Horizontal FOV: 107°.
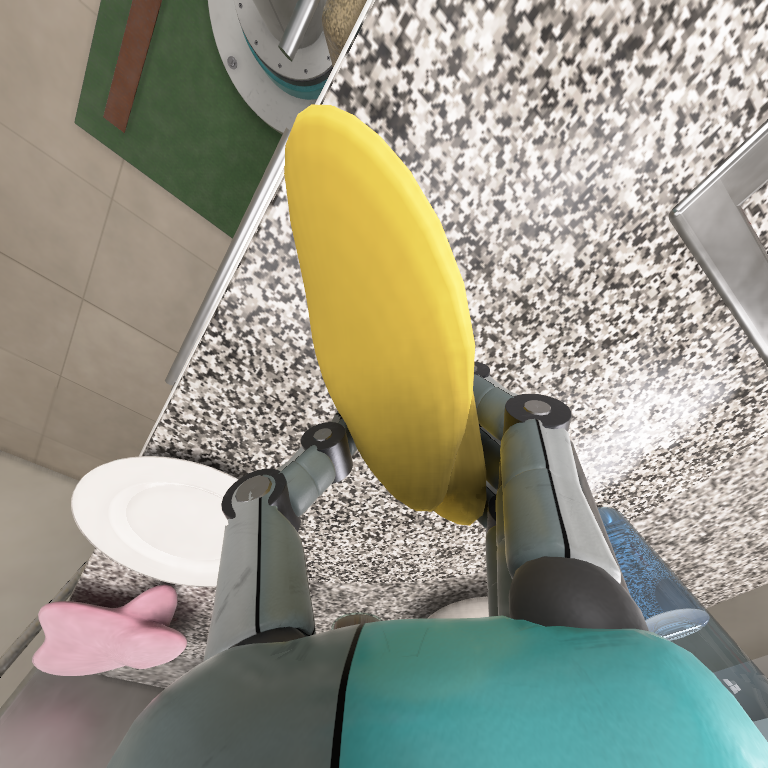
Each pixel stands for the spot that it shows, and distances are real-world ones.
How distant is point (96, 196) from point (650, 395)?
1553 mm

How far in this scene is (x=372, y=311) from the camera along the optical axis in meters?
0.064

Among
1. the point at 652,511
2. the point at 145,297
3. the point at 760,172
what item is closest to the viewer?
the point at 760,172

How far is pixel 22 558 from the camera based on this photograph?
123.5 cm

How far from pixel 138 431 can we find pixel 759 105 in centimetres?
195.9

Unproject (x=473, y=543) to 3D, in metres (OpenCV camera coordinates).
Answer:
(0.132, 0.236, 0.416)

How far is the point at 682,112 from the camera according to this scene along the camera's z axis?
0.194 metres

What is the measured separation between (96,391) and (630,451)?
1879mm

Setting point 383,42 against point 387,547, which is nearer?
point 383,42

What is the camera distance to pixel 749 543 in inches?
16.96

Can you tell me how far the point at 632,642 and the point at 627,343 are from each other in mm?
330

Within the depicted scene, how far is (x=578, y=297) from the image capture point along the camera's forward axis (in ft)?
0.825

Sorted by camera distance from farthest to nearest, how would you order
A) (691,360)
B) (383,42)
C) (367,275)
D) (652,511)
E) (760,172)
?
(652,511) > (691,360) > (760,172) > (383,42) > (367,275)

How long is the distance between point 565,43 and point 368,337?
0.259 metres

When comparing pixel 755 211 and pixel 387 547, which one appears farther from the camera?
pixel 387 547

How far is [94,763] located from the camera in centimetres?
53.0

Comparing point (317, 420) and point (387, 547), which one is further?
point (387, 547)

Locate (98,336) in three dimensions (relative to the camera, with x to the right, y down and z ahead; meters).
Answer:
(-1.191, -0.198, 1.172)

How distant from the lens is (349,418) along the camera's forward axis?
3.70 inches

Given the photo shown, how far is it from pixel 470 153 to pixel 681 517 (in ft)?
1.778

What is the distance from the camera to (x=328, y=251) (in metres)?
0.069

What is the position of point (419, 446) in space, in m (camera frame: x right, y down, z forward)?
(0.009, 0.016, 0.072)

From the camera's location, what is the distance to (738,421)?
32.0 cm
